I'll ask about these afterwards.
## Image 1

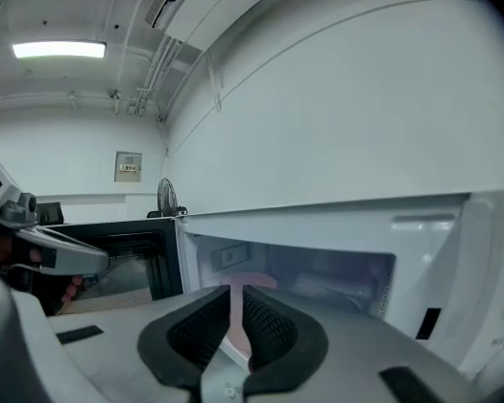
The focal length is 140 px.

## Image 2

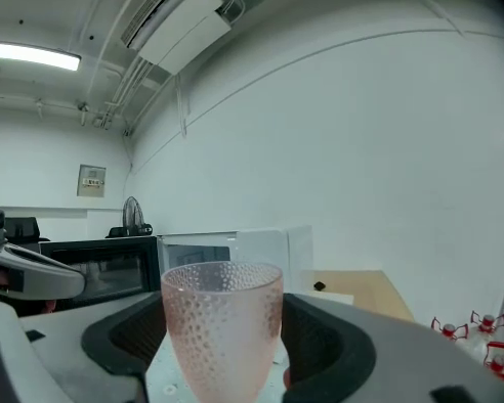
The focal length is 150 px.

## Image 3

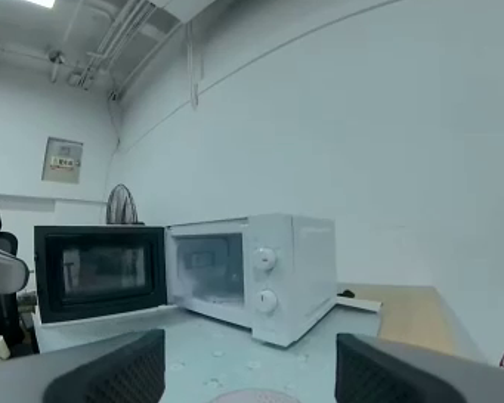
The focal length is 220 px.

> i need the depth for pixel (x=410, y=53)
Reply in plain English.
Depth: 82 cm.
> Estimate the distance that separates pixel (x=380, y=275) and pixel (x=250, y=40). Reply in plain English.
About 169 cm.
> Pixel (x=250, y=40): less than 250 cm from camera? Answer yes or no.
Yes
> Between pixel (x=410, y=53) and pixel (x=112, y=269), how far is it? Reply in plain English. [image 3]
Estimated: 144 cm.
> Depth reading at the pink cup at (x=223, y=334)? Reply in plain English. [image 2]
About 6 cm from the camera.
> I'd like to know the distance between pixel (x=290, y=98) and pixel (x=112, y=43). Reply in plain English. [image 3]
Approximately 215 cm.
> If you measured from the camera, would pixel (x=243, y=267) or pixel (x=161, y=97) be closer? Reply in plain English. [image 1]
Pixel (x=243, y=267) is in front.
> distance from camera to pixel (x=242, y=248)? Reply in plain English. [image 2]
I'd estimate 24 cm.
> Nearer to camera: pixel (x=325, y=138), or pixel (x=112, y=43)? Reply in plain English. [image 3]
Pixel (x=325, y=138) is the nearer one.
